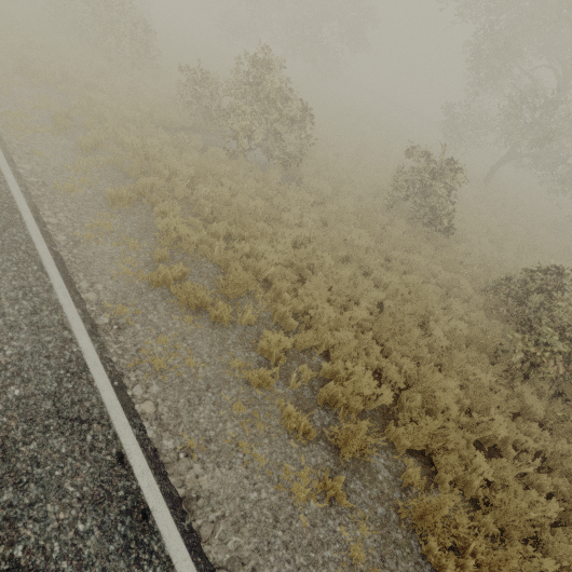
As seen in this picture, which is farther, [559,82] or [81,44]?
[559,82]

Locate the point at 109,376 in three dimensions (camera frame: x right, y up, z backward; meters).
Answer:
(-2.46, -1.25, -4.71)

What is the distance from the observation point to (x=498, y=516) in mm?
5246

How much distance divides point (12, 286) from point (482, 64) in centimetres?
2582

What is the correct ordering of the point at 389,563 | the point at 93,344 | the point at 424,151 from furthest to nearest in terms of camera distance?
the point at 424,151
the point at 93,344
the point at 389,563

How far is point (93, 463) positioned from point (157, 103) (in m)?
14.6

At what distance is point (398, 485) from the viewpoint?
515 cm

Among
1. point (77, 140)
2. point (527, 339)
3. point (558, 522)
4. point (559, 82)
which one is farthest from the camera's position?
point (559, 82)

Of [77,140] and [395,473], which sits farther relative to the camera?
[77,140]

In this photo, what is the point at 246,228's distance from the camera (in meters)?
8.97

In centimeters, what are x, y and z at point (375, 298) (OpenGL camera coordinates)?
(221, -31, -872)

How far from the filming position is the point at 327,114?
2516 cm

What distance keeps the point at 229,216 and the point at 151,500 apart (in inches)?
270

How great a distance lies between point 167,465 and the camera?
166 inches

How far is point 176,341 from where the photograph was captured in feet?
18.7

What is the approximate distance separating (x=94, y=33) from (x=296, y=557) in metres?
23.0

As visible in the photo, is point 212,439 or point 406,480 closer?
point 212,439

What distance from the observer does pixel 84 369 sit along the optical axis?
462 cm

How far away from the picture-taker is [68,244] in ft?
21.5

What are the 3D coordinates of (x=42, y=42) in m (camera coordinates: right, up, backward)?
(-11.19, 11.18, -15.50)

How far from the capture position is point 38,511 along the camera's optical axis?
332cm
